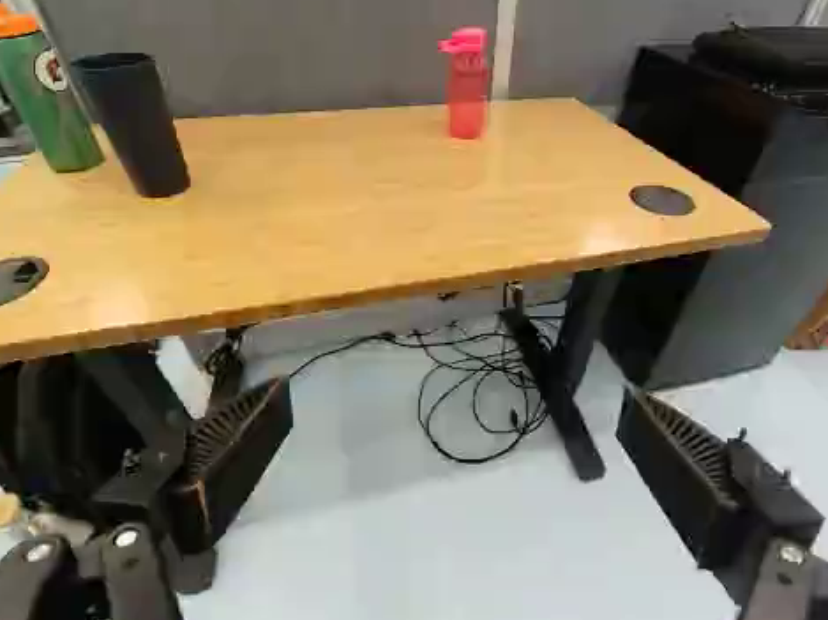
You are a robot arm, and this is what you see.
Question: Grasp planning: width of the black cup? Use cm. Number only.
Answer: 8.1

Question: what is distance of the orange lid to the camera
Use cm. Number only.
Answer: 52.2

